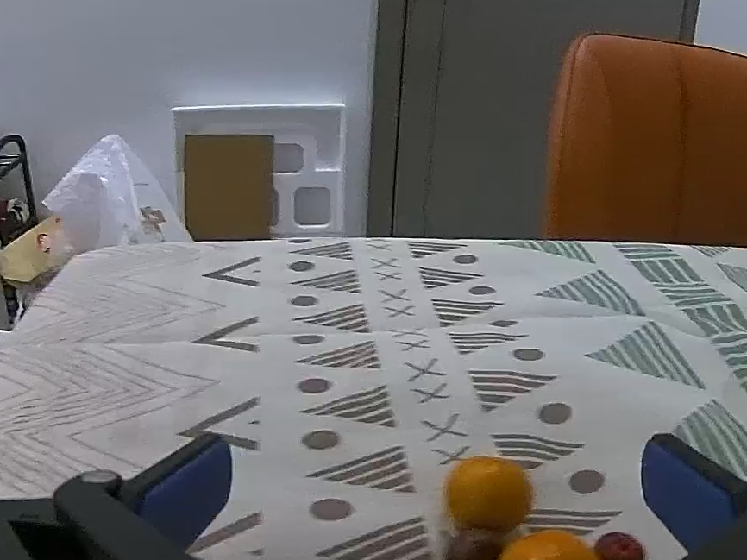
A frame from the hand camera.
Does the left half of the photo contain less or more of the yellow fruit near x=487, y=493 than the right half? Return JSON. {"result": "less"}
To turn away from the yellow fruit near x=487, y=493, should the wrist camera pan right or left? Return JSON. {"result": "left"}
